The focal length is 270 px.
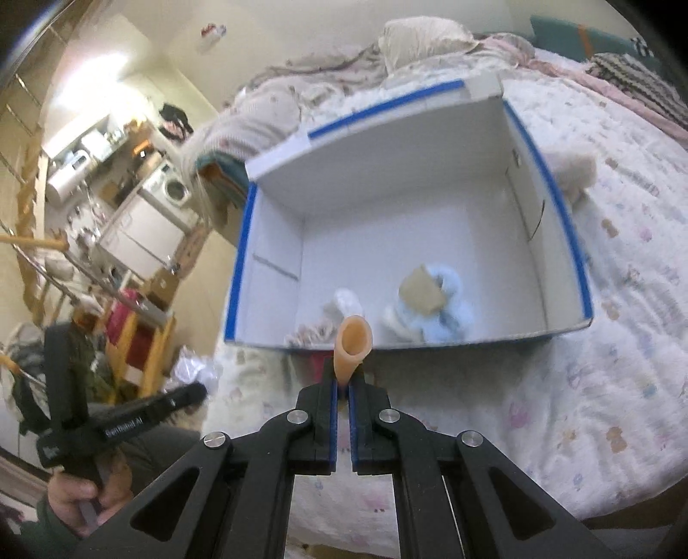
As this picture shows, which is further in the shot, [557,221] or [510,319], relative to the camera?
[510,319]

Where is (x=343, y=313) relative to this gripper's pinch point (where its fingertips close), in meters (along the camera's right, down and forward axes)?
(0.001, -0.018, 0.186)

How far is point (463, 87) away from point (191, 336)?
1.775 m

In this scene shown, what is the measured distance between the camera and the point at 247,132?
58.5 cm

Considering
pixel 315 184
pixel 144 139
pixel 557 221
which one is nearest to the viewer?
pixel 557 221

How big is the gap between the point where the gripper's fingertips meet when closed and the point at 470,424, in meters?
0.166

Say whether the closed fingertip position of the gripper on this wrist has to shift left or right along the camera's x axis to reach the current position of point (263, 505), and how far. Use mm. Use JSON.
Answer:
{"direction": "left", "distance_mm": 19}

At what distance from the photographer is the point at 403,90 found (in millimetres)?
643

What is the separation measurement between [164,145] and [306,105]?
254.6 centimetres

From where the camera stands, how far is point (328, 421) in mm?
79

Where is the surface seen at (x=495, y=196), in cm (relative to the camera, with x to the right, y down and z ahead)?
(19.2, -12.7, 27.3)

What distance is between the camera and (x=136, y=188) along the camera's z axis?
1949mm

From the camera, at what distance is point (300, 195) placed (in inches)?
14.26

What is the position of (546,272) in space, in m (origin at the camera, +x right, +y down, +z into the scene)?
(0.201, -0.025, 0.202)

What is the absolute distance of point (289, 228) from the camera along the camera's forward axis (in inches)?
15.44

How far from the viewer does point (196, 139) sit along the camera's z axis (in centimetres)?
75.6

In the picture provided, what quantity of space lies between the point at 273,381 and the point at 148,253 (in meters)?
2.583

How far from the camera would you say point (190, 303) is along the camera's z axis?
5.600ft

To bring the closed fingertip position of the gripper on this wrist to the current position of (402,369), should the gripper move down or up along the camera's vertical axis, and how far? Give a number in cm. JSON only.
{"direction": "down", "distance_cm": 4.0}

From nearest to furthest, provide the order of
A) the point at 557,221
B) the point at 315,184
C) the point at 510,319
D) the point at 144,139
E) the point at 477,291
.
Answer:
the point at 557,221 → the point at 510,319 → the point at 477,291 → the point at 315,184 → the point at 144,139

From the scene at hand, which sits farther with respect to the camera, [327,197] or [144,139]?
[144,139]

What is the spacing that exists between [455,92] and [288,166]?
0.343 meters

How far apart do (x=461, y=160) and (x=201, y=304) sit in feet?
5.701

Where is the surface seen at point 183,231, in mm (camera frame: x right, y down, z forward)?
(-1789, -751, 2536)

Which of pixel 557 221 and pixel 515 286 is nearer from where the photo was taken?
pixel 557 221

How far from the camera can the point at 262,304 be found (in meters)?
0.325
